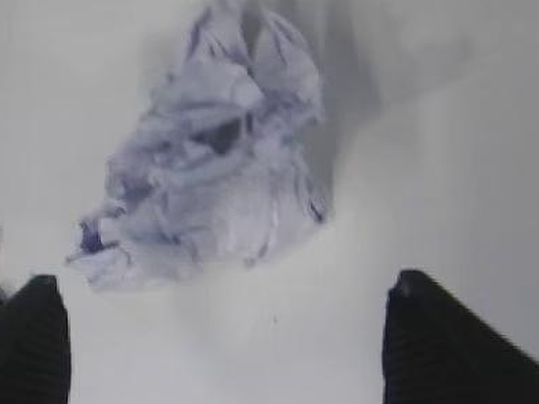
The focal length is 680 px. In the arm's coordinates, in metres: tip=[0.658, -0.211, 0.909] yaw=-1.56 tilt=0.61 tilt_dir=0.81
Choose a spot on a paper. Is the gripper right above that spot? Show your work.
Paper: at (210, 176)
Going straight down, the gripper lands at: (373, 220)
Gap right in the picture ≈ -0.039 m
Gap up in the picture ≈ 0.016 m
Picture right, in the arm's axes = (cos(yaw), sin(yaw)) = (cos(-1.56), sin(-1.56)) = (0.011, -1.000)
Picture up, in the arm's axes = (-sin(yaw), cos(yaw)) = (1.000, 0.011)
Move = gap right * picture right + gap up * picture up = -0.039 * (0.011, -1.000) + 0.016 * (1.000, 0.011) = (0.016, 0.039) m
Target = tip + move = (0.658, -0.211) + (0.016, 0.039) = (0.674, -0.172) m
Distance to move = sqrt(0.016^2 + 0.039^2) = 0.042 m
Lined up (within 0.02 m)? 0.042 >= 0.02, so no
